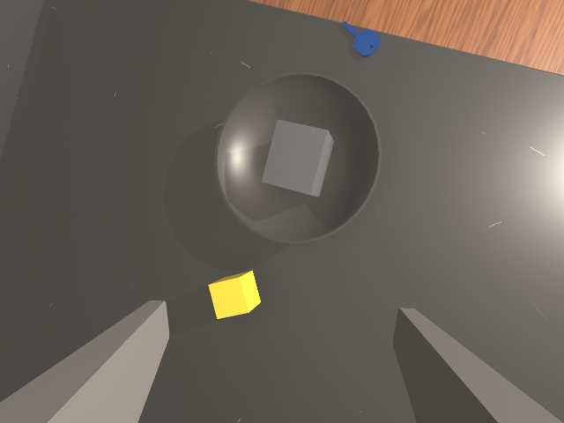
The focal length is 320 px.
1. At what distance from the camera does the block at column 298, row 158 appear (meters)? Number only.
0.32
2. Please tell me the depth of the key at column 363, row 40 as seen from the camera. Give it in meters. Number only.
0.35
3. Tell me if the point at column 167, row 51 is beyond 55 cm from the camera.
No.
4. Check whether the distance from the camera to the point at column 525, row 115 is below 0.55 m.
Yes.
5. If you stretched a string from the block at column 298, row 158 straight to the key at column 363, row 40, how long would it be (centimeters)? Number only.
16
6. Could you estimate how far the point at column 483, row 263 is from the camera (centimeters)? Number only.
33
